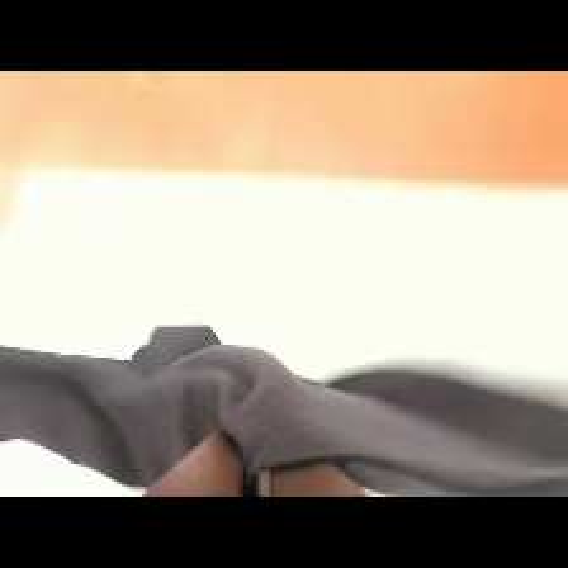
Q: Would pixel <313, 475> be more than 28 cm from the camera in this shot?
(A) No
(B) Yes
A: (A) No
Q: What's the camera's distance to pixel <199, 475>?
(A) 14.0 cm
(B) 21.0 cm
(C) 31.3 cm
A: (A) 14.0 cm
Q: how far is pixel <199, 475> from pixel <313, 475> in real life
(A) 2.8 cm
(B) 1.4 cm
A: (A) 2.8 cm
